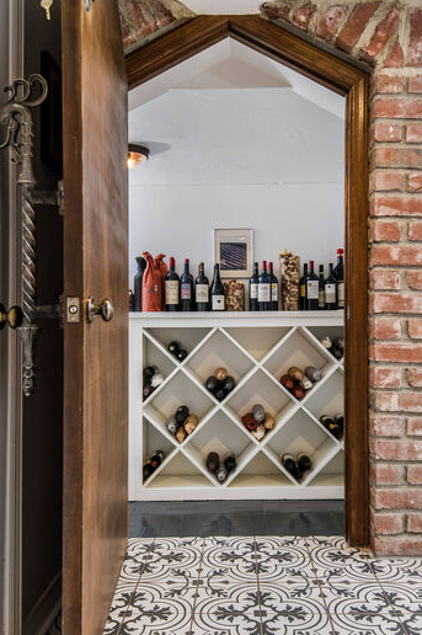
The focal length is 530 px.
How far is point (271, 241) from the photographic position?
323 cm

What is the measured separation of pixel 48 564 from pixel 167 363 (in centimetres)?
160

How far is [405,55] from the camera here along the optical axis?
5.93 ft

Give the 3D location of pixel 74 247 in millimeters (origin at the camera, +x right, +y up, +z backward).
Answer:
(-284, 144, -1116)

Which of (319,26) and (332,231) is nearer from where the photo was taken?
(319,26)

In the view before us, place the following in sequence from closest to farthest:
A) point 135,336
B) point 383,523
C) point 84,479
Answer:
point 84,479, point 383,523, point 135,336

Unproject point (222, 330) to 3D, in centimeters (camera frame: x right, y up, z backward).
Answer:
(6, -7, -288)

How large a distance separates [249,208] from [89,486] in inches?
94.0

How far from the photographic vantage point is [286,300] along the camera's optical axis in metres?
3.05

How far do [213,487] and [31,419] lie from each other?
61.0 inches

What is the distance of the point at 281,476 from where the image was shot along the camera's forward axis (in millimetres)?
2948

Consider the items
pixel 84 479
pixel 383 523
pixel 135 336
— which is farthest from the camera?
pixel 135 336

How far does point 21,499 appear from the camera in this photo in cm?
130

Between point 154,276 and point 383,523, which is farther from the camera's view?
point 154,276

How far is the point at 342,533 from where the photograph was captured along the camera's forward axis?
82.1 inches

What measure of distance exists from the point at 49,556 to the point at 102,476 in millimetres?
421

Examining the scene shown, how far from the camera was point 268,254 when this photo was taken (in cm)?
323

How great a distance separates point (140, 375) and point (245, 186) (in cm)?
135

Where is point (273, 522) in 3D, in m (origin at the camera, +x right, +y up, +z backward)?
(0.28, -0.91, -2.30)

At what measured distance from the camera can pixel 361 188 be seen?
1.89 metres

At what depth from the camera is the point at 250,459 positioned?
9.36ft

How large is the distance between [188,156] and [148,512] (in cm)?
185

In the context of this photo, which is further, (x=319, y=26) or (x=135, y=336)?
(x=135, y=336)
